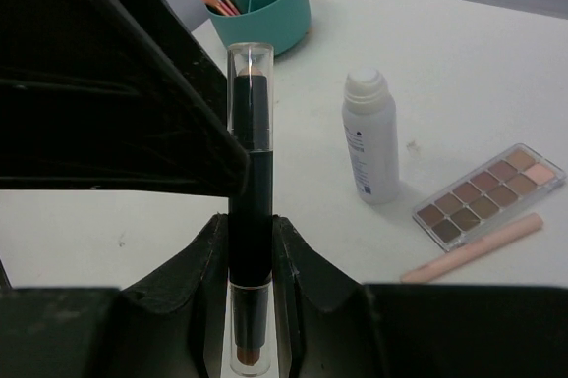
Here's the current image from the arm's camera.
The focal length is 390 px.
Which of the pink stick and the round teal divided tub is the camera farther from? Reply in plain English. -> Of the pink stick and the round teal divided tub, the one sitting further away is the round teal divided tub.
Would a ruler show the white bottle as wider than 30 millimetres? (Y/N) -> Y
How far does the pinkish-brown palette lie from the point of view of this shot? [millimeters] Reply in plain English. -> The depth at the pinkish-brown palette is 360 millimetres.
